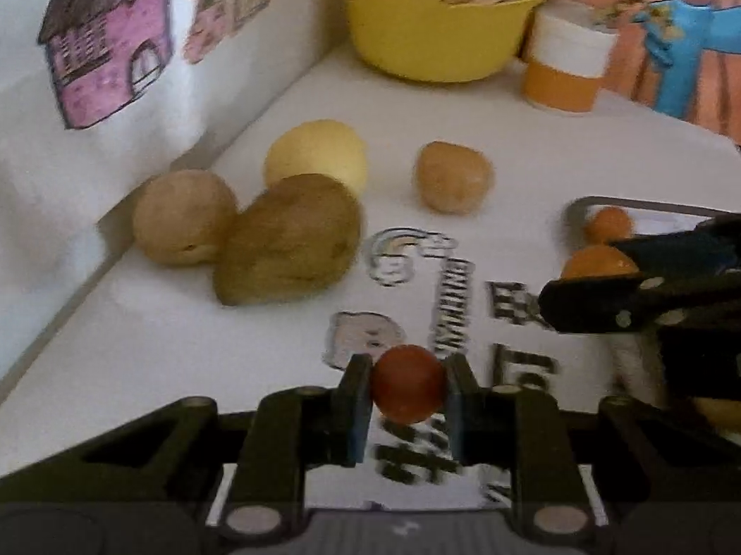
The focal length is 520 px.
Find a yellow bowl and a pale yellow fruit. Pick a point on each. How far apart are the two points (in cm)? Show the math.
Yellow bowl: pixel (416, 36), depth: about 42.5 cm
Pale yellow fruit: pixel (326, 148), depth: about 26.2 cm
Difference across the image: about 13.7 cm
Depth difference = 42.5 - 26.2 = 16.3 cm
Straight-line distance = sqrt(difference across the image^2 + depth difference^2) = sqrt(13.7^2 + 16.3^2) = 21.3 cm
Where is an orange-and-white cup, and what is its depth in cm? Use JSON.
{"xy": [569, 44], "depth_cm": 44.2}
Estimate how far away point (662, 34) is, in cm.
73.5
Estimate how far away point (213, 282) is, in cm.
23.5
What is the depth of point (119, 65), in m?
0.19
